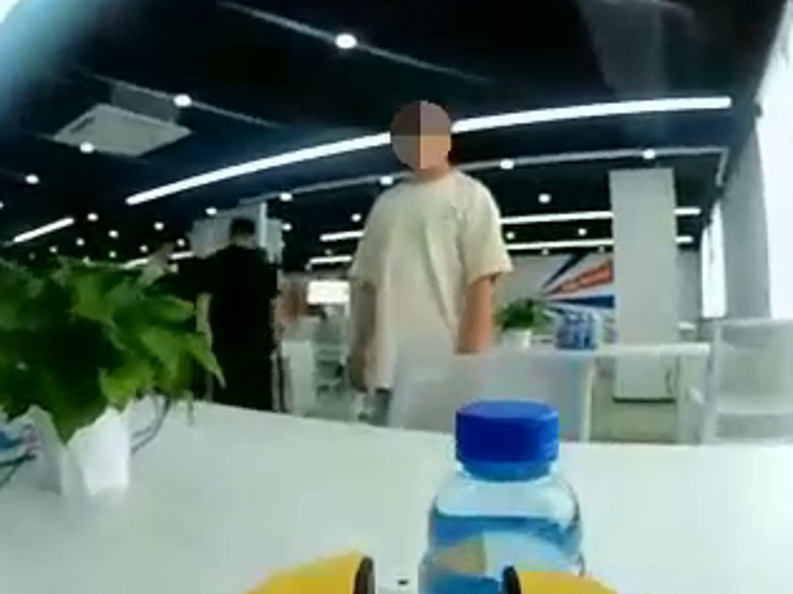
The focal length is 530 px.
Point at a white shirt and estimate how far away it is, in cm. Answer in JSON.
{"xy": [431, 237], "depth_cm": 161.4}
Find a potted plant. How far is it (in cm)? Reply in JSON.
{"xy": [69, 341], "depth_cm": 51.7}
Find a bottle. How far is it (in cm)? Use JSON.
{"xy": [504, 514], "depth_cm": 17.9}
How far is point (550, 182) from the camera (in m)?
5.52
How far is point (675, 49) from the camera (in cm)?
323.0
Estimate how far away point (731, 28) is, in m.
2.91
